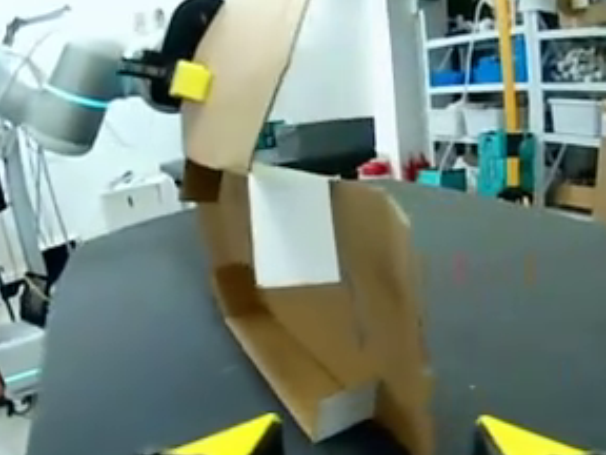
Q1. Is the surface at 514,184 or is the surface at 211,430 the farther one from the camera?
A1. The surface at 514,184.

Q2. Is the surface at 577,314 or is the surface at 554,430 the farther one from the camera?
A2. The surface at 577,314.

Q3. Is the surface at 301,430 or is the surface at 148,180 the farther one from the camera?
A3. The surface at 148,180.

